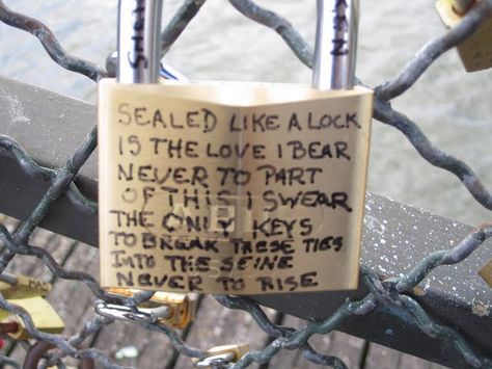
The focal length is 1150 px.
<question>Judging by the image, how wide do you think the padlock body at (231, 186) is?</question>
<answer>roughly 5.0 cm</answer>
